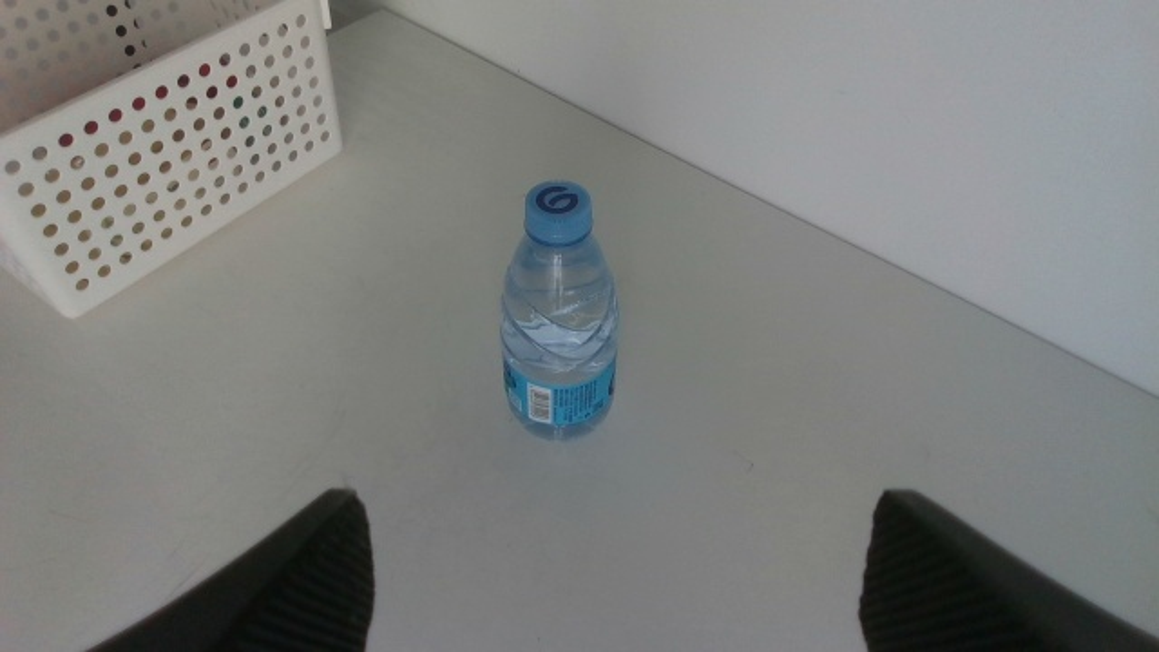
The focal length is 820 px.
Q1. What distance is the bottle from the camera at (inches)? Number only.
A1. 15.9

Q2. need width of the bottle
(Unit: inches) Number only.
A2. 2.3

